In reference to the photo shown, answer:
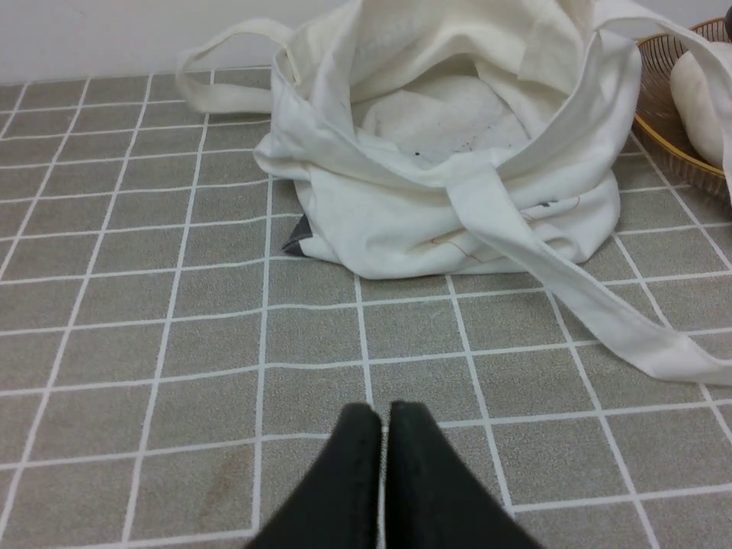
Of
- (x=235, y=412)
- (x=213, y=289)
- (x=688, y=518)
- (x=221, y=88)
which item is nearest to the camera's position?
(x=688, y=518)

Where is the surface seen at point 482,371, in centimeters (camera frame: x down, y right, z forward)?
(4.3, 5.2, 30.6)

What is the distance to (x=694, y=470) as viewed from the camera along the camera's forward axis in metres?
0.266

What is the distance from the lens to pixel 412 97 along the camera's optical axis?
0.477 m

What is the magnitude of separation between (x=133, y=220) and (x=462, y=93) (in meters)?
0.234

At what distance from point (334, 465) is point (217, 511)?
187mm

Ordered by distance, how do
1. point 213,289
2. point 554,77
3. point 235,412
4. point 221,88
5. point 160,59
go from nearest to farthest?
point 235,412 → point 213,289 → point 554,77 → point 221,88 → point 160,59

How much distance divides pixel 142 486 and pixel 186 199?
0.194 metres

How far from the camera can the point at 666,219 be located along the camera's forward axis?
1.259ft

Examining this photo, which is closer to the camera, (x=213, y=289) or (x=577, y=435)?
(x=577, y=435)

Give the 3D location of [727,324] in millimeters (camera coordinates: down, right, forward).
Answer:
(23, 169, 323)

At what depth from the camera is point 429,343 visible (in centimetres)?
32.0

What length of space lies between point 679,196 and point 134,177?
32.8 centimetres

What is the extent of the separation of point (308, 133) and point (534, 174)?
11.5 centimetres

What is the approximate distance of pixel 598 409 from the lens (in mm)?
289

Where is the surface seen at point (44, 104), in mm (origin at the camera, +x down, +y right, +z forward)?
(-125, -236, 511)

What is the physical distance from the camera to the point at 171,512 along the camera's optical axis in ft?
0.851

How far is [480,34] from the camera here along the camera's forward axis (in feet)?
1.445

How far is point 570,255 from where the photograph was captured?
0.350 m

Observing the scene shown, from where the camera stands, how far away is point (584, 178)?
35.5cm

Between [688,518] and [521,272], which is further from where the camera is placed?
[521,272]

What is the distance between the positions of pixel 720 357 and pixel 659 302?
4.0 centimetres

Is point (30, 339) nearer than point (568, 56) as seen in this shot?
Yes
